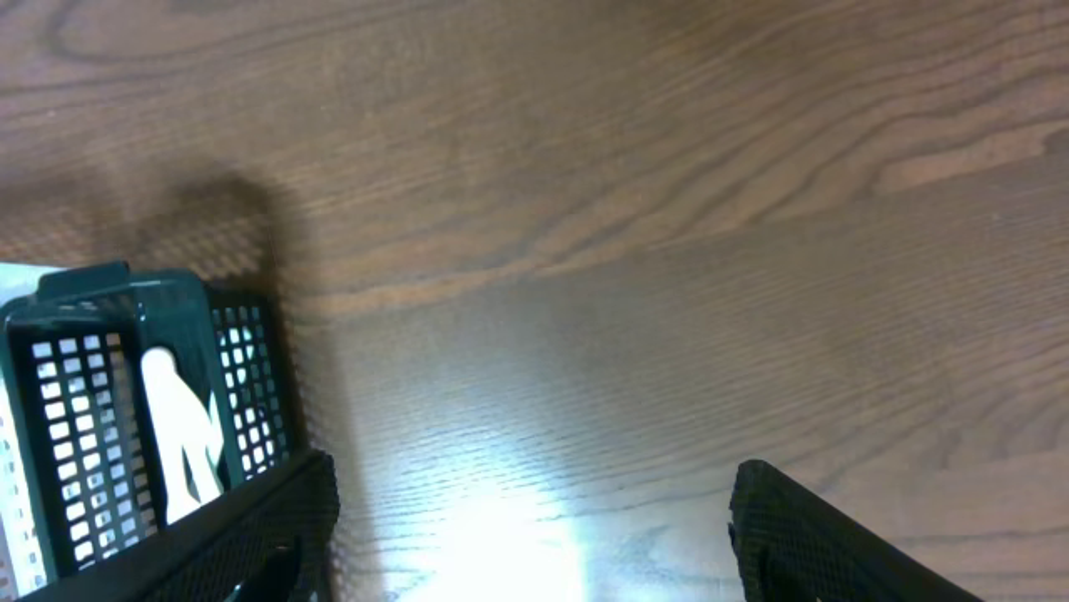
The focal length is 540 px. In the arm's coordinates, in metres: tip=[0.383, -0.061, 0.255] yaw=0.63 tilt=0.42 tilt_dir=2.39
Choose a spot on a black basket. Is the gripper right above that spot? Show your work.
Black basket: at (102, 315)
Spot straight below the gripper: (564, 344)
Error right in the image ≈ -0.298 m
Error up in the image ≈ 0.017 m
Image right, in the arm's axes = (cos(yaw), sin(yaw)) = (cos(0.63), sin(0.63)) = (0.808, 0.589)
Image up, in the arm's axes = (-sin(yaw), cos(yaw)) = (-0.589, 0.808)
Move = error right × image right + error up × image up = -0.298 × (0.808, 0.589) + 0.017 × (-0.589, 0.808) = (-0.251, -0.162) m
Goal = tip + move = (0.383, -0.061) + (-0.251, -0.162) = (0.132, -0.223) m
Length of the move = √((-0.251)² + (-0.162)²) = 0.299 m
Lined up (within 0.02 m)? 0.299 ≥ 0.02, so no
